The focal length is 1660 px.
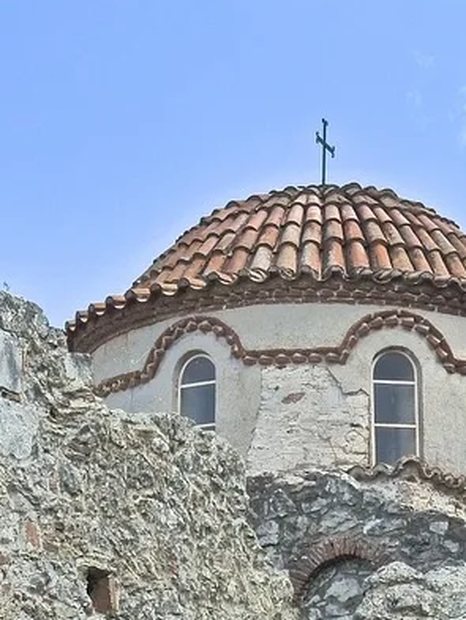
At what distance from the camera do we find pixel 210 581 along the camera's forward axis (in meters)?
7.92

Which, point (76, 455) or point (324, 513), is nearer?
point (76, 455)

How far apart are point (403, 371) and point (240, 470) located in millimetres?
7543

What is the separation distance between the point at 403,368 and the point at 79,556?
9022mm

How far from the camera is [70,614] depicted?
270 inches

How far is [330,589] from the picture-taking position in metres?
13.0

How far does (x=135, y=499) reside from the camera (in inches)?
295

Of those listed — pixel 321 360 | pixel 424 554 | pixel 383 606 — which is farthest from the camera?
pixel 321 360

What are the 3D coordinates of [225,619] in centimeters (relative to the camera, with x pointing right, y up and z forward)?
(-4, -149, 796)

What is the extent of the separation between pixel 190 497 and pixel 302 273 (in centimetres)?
776

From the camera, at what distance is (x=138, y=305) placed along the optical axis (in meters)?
16.1

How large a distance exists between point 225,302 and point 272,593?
749cm

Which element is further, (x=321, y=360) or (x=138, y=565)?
(x=321, y=360)

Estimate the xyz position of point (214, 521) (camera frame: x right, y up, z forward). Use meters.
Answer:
(-0.09, -1.03, 8.09)

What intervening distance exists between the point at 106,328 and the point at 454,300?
344 cm

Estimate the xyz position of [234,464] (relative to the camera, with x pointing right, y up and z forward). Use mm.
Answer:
(8, -774, 8301)

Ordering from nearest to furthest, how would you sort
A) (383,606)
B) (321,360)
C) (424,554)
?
(383,606) → (424,554) → (321,360)

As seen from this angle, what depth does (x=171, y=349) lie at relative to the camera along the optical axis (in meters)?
16.0

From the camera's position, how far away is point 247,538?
836 centimetres

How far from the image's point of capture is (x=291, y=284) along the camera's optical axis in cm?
1558

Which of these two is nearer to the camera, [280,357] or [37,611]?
[37,611]

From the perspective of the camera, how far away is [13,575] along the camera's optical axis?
659cm

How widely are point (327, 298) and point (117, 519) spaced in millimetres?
8455
